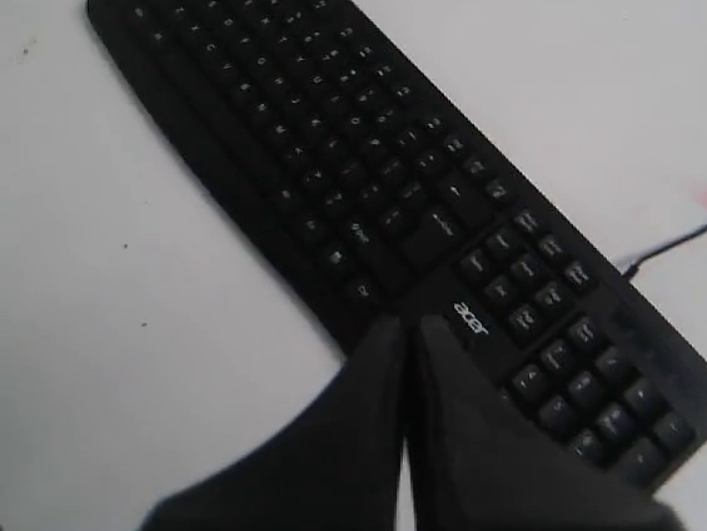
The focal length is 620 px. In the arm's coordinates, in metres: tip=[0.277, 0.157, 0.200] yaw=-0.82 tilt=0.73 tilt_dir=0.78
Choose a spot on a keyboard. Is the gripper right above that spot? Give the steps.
Keyboard: at (338, 157)
Going straight down, the gripper lands at: (402, 433)
Offset right in the image ≈ -0.039 m
Offset up in the image ≈ 0.150 m
Image right, in the arm's axes = (cos(yaw), sin(yaw)) = (cos(-0.82), sin(-0.82)) = (0.682, -0.731)
Image up, in the arm's axes = (-sin(yaw), cos(yaw)) = (0.731, 0.682)
Move = offset right × image right + offset up × image up = -0.039 × (0.682, -0.731) + 0.150 × (0.731, 0.682) = (0.083, 0.131) m
Goal = tip + move = (0.277, 0.157) + (0.083, 0.131) = (0.360, 0.288) m
Distance to move = √(0.083² + 0.131²) = 0.155 m
Lined up (within 0.02 m)? 0.155 ≥ 0.02, so no
